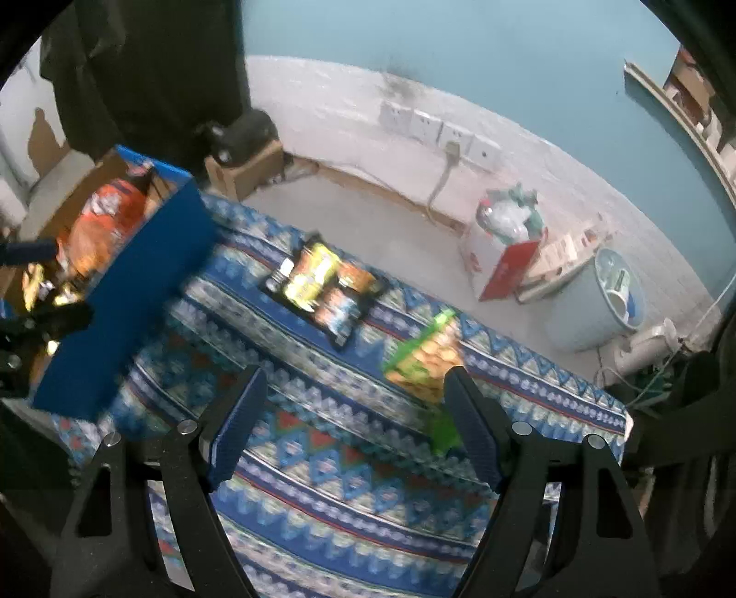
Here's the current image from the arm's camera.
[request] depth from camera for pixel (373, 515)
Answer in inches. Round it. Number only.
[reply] 9
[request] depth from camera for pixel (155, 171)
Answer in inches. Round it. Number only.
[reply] 10
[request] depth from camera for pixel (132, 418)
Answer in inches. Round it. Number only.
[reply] 8
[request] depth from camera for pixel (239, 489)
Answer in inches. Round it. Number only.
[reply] 8
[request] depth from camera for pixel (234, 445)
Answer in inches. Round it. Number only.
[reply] 3
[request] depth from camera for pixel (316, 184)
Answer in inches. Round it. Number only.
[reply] 36
